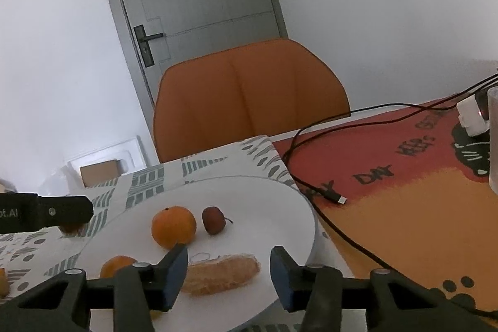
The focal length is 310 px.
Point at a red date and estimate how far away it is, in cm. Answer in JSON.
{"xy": [212, 220], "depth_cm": 28.6}
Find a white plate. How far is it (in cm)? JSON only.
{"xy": [302, 231], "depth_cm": 21.9}
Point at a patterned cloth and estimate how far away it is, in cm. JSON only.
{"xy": [23, 256], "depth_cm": 33.6}
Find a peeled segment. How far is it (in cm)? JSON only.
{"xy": [225, 274], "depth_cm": 21.0}
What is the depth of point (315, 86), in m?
0.716
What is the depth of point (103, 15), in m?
1.419
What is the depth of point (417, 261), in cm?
20.1
